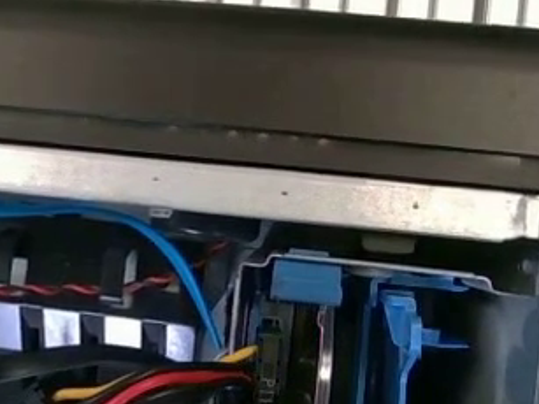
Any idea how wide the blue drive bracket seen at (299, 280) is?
1.1 centimetres
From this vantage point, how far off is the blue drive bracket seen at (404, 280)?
18.5 centimetres
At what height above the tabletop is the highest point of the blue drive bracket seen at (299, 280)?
16.3 centimetres
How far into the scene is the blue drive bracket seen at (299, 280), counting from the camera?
16.1 centimetres
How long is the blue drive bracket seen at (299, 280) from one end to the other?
1.7 centimetres
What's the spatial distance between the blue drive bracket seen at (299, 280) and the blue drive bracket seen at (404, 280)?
3.9 centimetres
